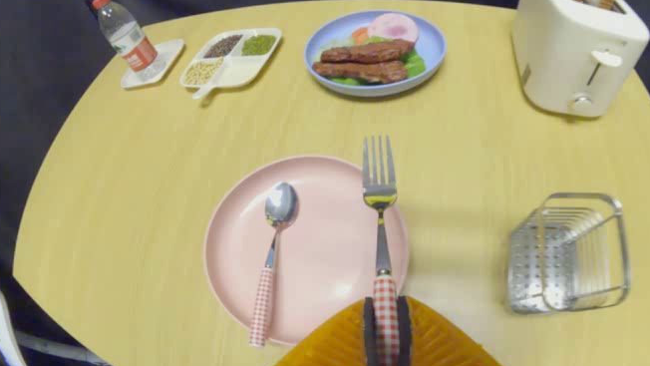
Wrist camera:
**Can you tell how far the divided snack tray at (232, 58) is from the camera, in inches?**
The depth is 18.6 inches.

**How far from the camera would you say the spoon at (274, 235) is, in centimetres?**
32.0 centimetres from the camera.

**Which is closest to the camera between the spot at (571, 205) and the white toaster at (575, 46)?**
Should be the white toaster at (575, 46).

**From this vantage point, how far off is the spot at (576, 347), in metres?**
I'd say 0.189 metres.

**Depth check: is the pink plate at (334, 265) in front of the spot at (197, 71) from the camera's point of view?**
yes

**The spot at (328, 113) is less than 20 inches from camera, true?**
yes

